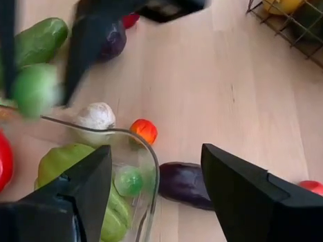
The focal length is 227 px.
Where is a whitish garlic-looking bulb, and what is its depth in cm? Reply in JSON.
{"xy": [94, 117], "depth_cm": 23.3}
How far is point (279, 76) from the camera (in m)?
0.29
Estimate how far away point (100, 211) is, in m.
0.08
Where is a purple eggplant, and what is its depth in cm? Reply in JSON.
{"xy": [184, 184], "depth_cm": 21.1}
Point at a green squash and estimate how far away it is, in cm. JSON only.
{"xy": [60, 158], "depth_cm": 20.2}
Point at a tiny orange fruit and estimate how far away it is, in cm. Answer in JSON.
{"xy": [144, 130], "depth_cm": 24.0}
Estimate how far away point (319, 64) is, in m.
0.29
